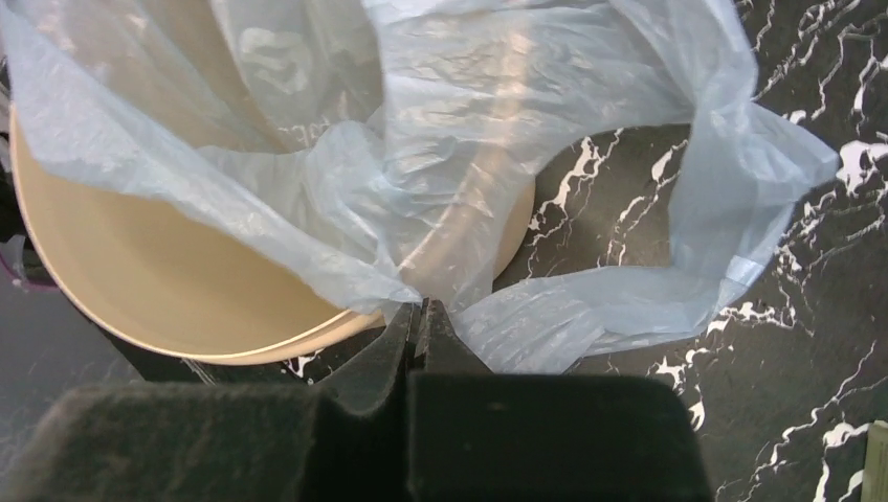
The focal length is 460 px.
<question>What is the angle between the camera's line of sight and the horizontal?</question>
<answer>Roughly 73°.</answer>
